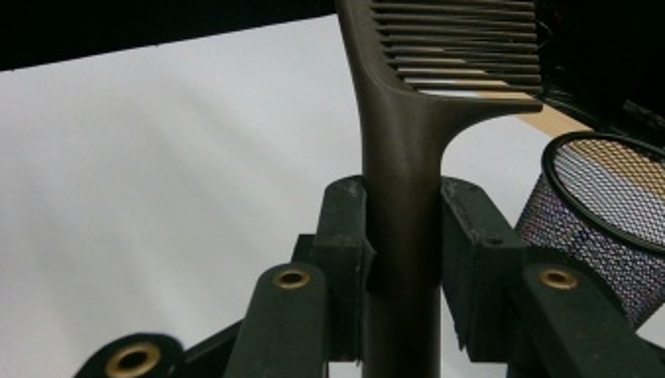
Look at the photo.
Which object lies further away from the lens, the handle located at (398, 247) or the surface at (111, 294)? the surface at (111, 294)
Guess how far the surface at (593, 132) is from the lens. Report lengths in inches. 8.6 inches
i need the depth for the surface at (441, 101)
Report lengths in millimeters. 84 millimeters
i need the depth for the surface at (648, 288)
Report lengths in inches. 6.9 inches
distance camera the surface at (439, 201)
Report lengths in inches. 3.4 inches
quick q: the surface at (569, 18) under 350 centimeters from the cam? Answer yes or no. yes
